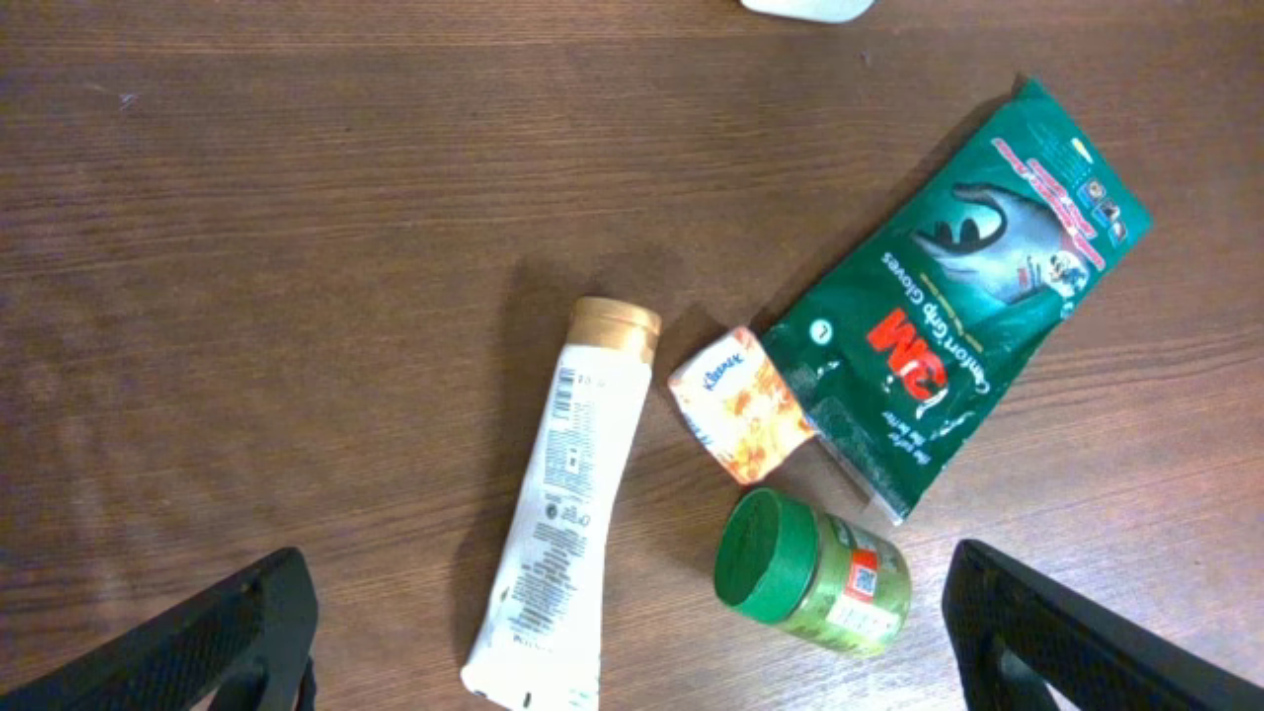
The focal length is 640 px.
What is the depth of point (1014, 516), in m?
0.42
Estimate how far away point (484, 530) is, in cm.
34.1
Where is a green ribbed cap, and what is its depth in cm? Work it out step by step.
Location: (765, 559)
Endpoints: (740, 613), (793, 500)
Apparent size = sqrt((793 - 740)**2 + (613 - 500)**2) = 125 px
Actual size ~ 6.2 cm
Distance = focal length * actual size / apparent size = 640 * 6.2 / 125 = 31.7 cm
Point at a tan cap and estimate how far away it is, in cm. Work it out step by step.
Location: (613, 324)
Endpoints: (571, 316), (657, 338)
Apparent size = sqrt((657 - 571)**2 + (338 - 316)**2) = 89 px
Actual size ~ 4.6 cm
Distance = focal length * actual size / apparent size = 640 * 4.6 / 89 = 33.1 cm
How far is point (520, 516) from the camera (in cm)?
33.0
